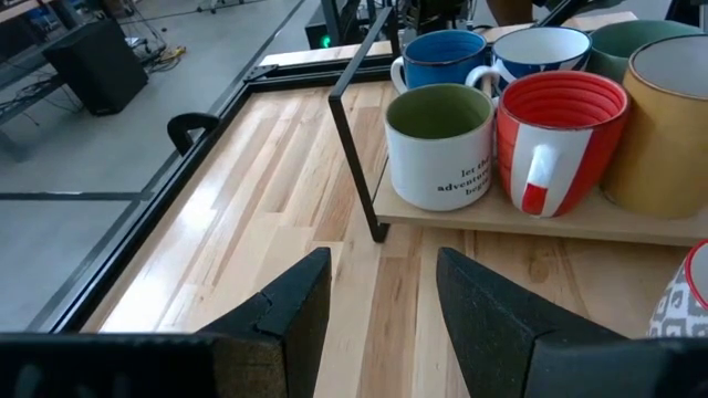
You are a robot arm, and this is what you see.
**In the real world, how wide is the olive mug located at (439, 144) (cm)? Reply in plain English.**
9.1 centimetres

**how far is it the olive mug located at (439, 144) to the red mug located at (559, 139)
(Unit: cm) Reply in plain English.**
Looks like 8.5 centimetres.

